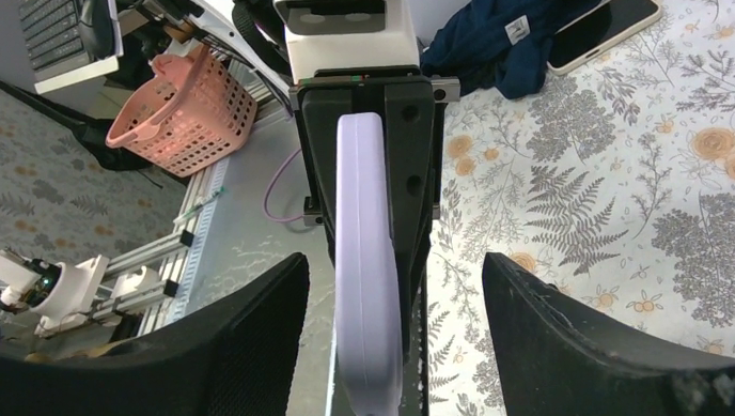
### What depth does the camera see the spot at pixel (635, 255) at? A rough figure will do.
44 centimetres.

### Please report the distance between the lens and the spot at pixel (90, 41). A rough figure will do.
75 centimetres.

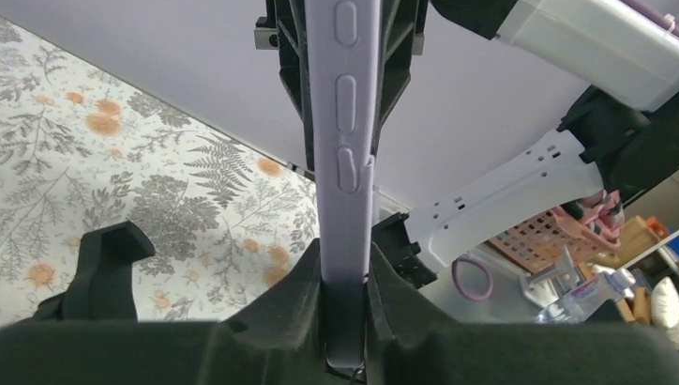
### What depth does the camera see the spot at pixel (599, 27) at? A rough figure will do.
28 centimetres.

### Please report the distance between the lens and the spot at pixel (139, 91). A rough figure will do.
62 centimetres.

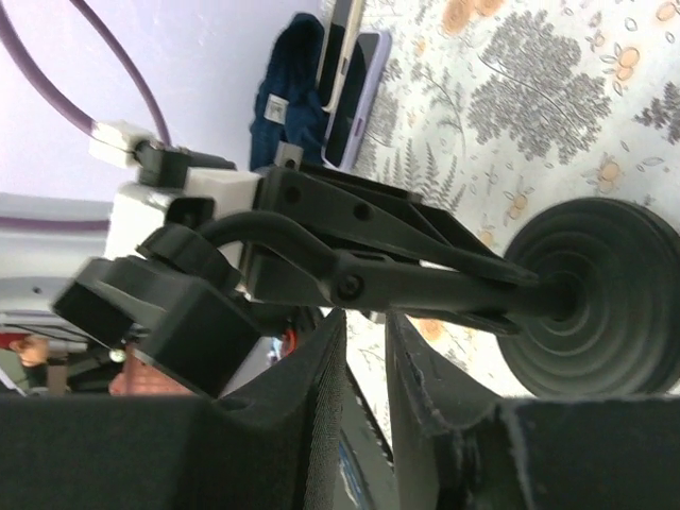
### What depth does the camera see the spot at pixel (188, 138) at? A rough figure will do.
75 centimetres.

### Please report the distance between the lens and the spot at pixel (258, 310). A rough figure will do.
58 centimetres.

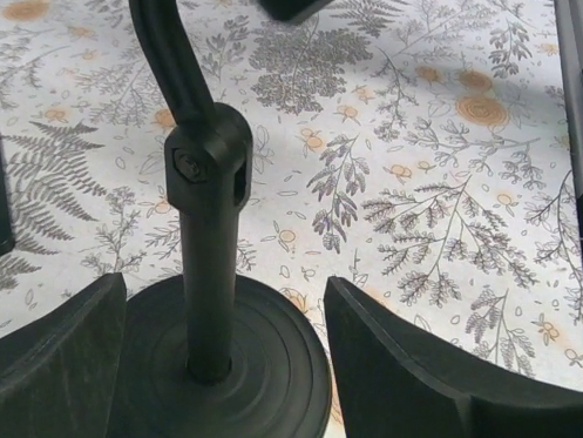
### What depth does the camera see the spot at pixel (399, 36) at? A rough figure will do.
47 centimetres.

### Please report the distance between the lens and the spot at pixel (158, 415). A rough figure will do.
21 centimetres.

